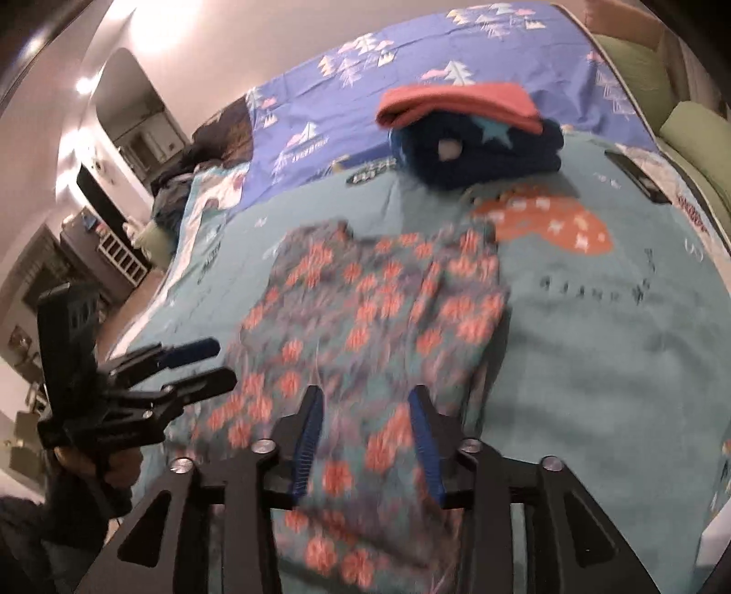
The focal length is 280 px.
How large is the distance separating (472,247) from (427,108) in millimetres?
157

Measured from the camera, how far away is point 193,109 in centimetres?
114.9

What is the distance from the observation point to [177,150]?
262.0 cm

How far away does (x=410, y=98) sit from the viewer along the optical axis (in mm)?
217

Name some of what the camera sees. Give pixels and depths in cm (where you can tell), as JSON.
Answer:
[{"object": "blue quilt", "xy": [411, 60]}, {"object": "teal printed bedsheet", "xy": [594, 347], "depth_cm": 13.7}]

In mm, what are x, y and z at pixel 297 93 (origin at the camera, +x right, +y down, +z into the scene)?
(-304, -992, 898)

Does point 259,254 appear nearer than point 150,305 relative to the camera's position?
Yes

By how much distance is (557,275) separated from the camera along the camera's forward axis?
0.587 feet

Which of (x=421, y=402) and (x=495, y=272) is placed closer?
(x=421, y=402)

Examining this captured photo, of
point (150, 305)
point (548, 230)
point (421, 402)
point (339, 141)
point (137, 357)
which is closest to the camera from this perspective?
point (421, 402)

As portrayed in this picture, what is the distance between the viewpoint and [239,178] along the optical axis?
3.438 feet

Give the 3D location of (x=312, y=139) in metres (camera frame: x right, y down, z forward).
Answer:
(-0.196, -0.651, 0.840)

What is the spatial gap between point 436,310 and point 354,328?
5.7 centimetres

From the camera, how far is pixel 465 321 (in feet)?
0.517

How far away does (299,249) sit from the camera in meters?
0.309

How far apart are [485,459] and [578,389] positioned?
0.108 metres

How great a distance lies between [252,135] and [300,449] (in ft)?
4.716

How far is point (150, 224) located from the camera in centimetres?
102.0
